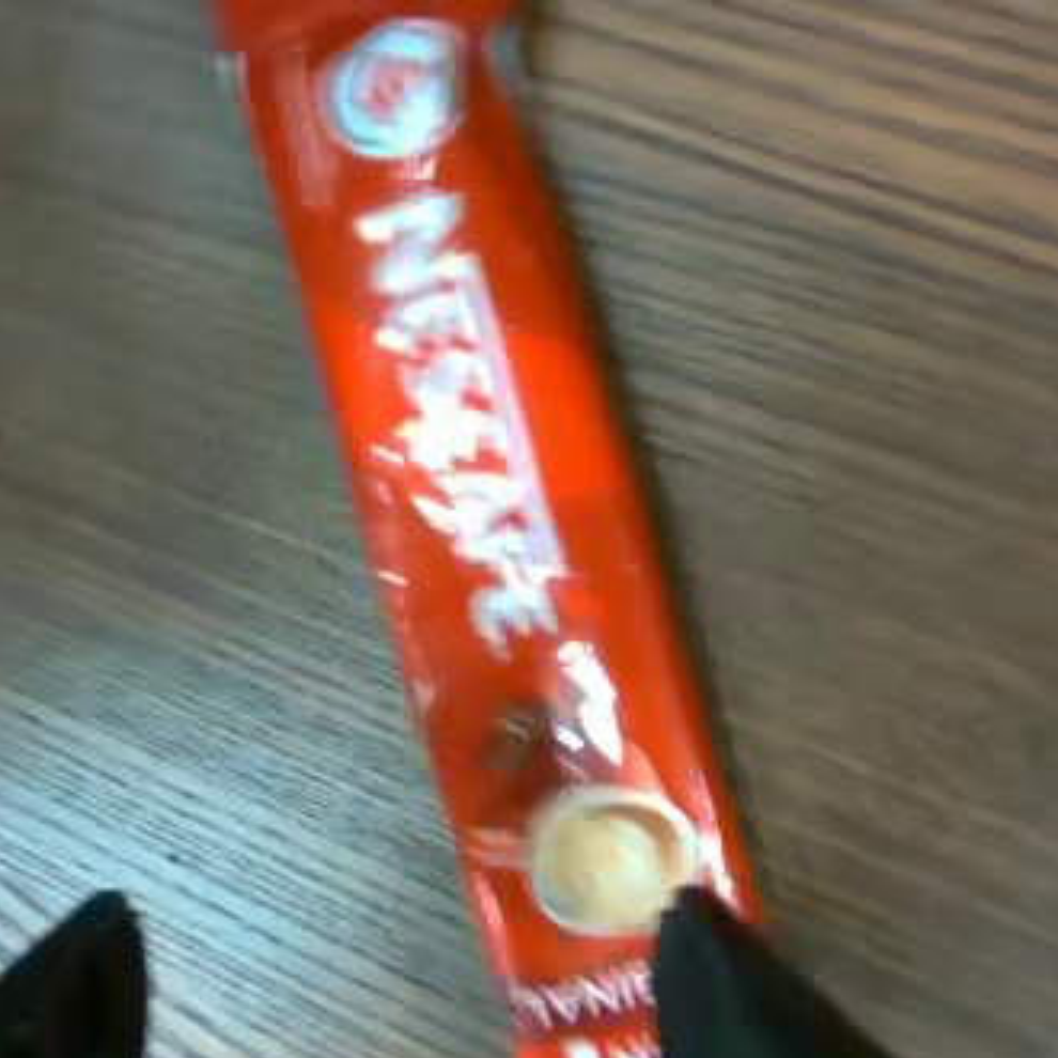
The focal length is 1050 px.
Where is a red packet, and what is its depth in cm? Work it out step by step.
Location: (520, 578)
Edges: (381, 591), (647, 518)
Size in pixels = sqrt((647 - 381)^2 + (591 - 518)^2) = 276 px
Physical size: about 3.1 cm
Depth = focal length * physical size / size in pixels = 1050 * 3.1 / 276 = 11.8 cm
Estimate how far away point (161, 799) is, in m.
0.142
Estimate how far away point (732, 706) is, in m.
0.116
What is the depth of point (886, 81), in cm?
10.5
